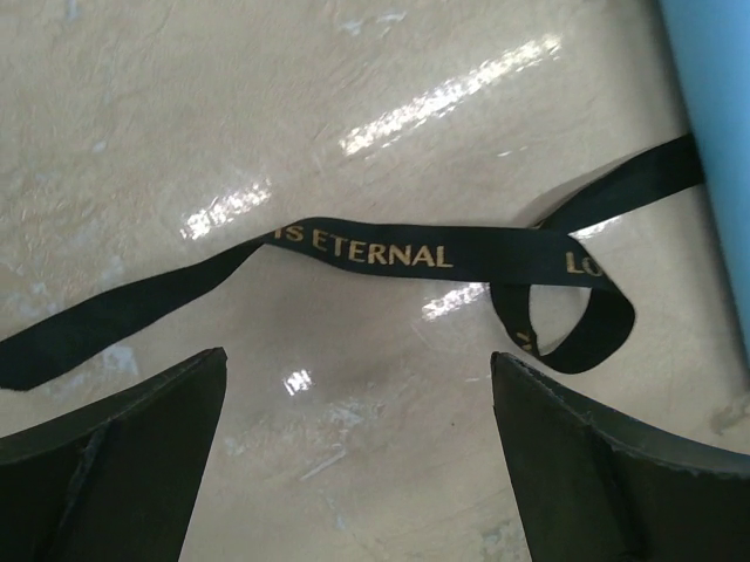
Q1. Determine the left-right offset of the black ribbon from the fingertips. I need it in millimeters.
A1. right by 63

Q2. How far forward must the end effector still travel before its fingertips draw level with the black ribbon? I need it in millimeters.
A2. 53

